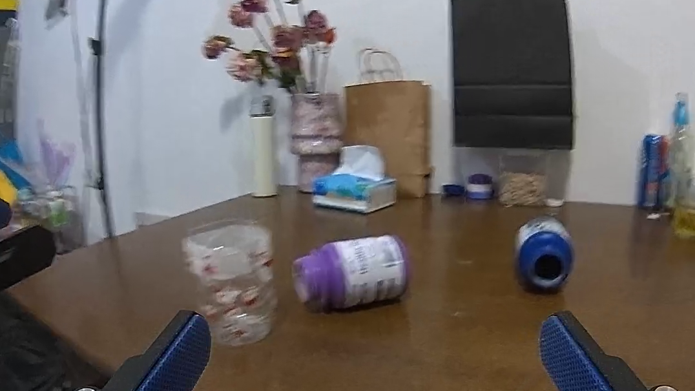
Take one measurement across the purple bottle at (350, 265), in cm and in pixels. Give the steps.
Real size ~ 6.1 cm
Edges: (347, 240), (356, 306)
Apparent size = sqrt((356 - 347)**2 + (306 - 240)**2) = 67 px
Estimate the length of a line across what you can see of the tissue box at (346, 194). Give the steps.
Real size ~ 16.8 cm
Edges: (313, 192), (396, 197)
Apparent size = sqrt((396 - 313)**2 + (197 - 192)**2) = 83 px
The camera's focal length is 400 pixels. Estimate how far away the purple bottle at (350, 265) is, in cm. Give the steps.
Distance = focal length * real size / apparent size = 400 * 6.1 / 67 = 36.4 cm
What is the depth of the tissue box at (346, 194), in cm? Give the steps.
Distance = focal length * real size / apparent size = 400 * 16.8 / 83 = 81.0 cm
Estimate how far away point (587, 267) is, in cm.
45.2
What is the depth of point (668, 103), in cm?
71.6
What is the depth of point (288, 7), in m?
1.000
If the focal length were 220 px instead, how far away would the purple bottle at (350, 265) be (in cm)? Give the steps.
Distance = focal length * real size / apparent size = 220 * 6.1 / 67 = 20.0 cm
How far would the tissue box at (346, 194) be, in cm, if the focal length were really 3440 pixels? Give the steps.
Distance = focal length * real size / apparent size = 3440 * 16.8 / 83 = 696.3 cm
